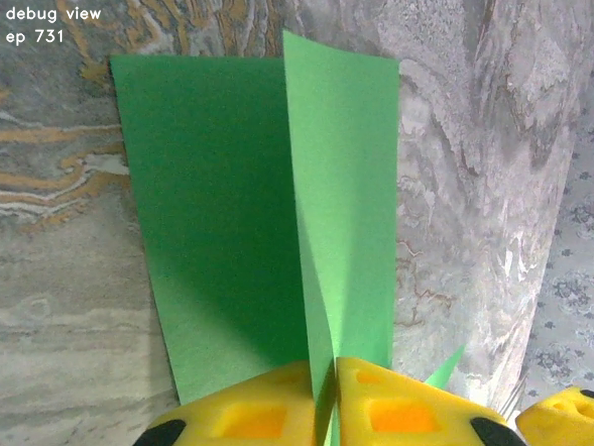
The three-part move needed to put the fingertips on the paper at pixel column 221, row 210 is 0.024 metres left, 0.037 metres up and 0.015 metres forward.
